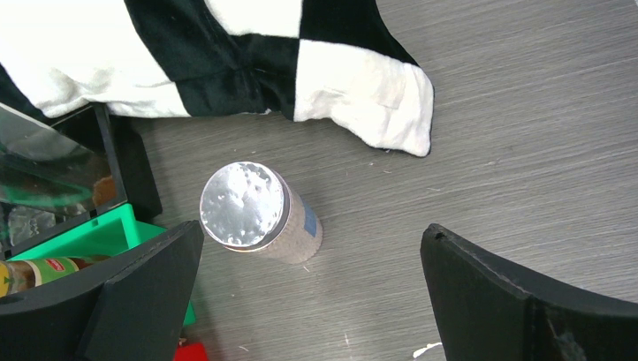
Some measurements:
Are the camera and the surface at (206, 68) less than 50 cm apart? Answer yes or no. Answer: yes
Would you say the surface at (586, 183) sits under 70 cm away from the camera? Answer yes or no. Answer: yes
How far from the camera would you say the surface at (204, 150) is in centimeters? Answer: 42.3 cm
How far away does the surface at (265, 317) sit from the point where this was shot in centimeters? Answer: 36.3 cm
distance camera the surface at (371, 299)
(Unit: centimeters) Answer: 35.2 cm
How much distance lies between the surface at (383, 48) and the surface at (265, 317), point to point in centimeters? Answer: 26.6 cm
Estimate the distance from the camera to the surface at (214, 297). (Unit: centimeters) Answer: 37.7 cm
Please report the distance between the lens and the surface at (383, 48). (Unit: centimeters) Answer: 31.8 cm
